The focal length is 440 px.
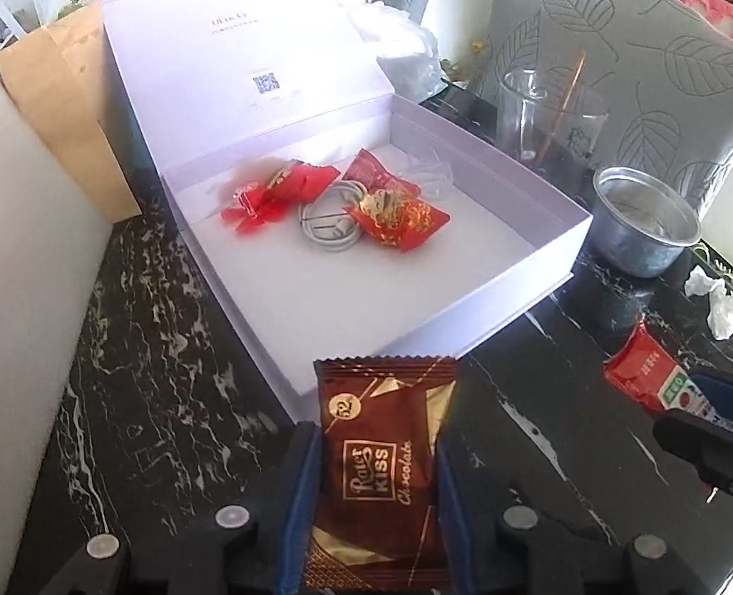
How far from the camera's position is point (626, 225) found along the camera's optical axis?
267 mm

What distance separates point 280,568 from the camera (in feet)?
0.218

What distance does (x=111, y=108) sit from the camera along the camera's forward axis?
0.334m

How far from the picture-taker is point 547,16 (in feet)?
1.618

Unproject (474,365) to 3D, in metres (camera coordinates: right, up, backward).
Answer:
(0.065, -0.041, -0.258)

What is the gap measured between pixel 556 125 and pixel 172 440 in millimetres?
315

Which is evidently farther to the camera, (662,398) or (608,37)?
(608,37)

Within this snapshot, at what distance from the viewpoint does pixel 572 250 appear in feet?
0.904

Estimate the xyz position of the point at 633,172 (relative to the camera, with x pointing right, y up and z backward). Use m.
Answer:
(0.227, 0.110, -0.313)

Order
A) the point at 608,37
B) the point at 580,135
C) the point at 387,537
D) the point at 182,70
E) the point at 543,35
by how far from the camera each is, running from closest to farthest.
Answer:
the point at 387,537, the point at 580,135, the point at 182,70, the point at 608,37, the point at 543,35

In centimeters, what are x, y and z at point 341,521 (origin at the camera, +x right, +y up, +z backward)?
(-0.7, -6.0, -10.7)

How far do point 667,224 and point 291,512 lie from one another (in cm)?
37.4

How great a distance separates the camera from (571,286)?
299 mm

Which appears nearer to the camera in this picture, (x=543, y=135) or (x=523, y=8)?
(x=543, y=135)

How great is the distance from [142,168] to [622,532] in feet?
1.637

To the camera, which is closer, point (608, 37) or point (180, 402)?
point (180, 402)

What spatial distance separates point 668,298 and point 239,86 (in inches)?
15.47

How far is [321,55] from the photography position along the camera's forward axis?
358 mm

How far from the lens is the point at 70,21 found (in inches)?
10.02

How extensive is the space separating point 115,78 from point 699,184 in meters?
0.644

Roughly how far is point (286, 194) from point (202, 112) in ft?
0.335

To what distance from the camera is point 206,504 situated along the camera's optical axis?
203mm

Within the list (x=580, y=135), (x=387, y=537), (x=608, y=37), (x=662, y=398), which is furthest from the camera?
(x=608, y=37)
